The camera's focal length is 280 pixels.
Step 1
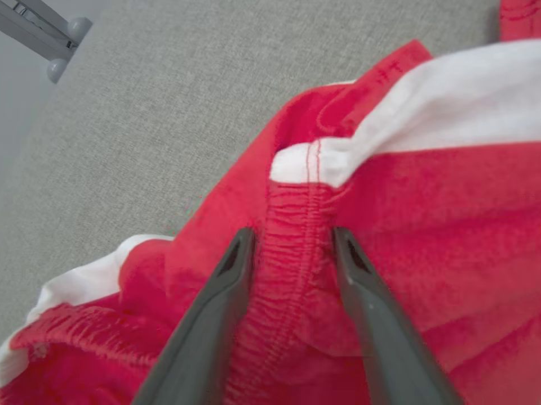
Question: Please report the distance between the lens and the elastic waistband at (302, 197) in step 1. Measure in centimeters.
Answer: Approx. 9.7 centimeters.

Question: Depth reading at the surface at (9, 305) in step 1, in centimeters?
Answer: Approx. 19.1 centimeters.

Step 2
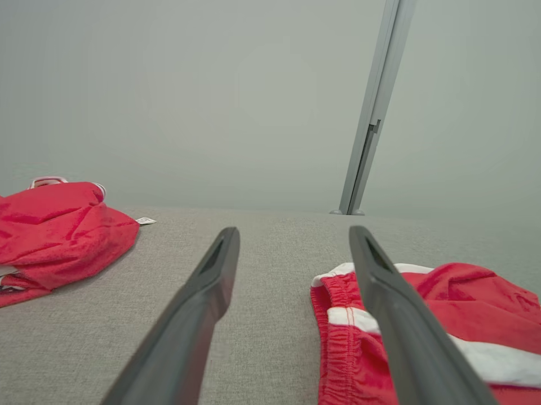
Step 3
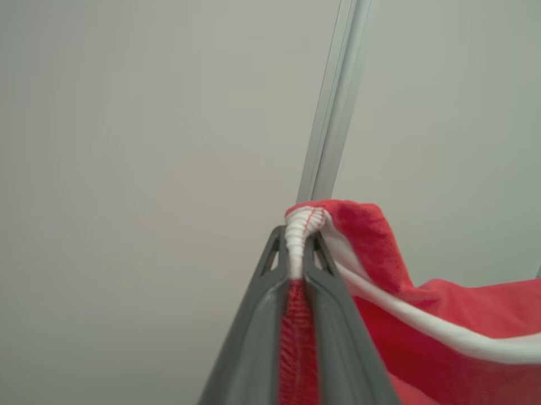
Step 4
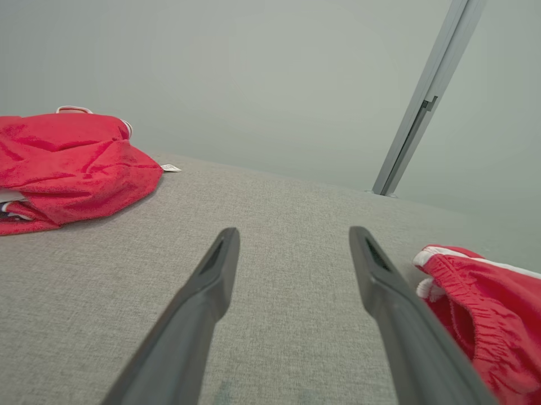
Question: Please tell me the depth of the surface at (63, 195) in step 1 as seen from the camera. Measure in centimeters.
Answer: Approx. 18.7 centimeters.

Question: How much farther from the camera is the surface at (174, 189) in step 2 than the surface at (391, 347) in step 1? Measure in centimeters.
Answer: 67.3 centimeters.

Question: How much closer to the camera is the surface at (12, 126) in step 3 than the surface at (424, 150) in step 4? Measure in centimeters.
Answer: 37.3 centimeters.

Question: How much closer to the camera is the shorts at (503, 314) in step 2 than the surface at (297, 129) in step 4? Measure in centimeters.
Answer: 46.2 centimeters.

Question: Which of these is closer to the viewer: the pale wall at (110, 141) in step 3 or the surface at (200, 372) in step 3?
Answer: The pale wall at (110, 141) in step 3.

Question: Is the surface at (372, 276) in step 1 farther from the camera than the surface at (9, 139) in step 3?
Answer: No.

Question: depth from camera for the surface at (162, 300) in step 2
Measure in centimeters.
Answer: Approx. 26.3 centimeters.

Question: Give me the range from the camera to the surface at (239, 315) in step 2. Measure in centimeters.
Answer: Approx. 25.0 centimeters.

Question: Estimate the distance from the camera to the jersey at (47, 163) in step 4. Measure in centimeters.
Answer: Approx. 24.0 centimeters.

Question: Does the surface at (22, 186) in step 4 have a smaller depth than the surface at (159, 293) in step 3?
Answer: Yes.

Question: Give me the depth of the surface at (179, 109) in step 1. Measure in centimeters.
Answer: Approx. 16.2 centimeters.

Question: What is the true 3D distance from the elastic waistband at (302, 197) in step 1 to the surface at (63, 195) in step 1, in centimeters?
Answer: Approx. 16.8 centimeters.

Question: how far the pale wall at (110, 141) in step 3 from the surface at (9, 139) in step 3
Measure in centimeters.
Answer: Approx. 8.8 centimeters.

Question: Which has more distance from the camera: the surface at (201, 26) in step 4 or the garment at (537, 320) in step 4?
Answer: The surface at (201, 26) in step 4.

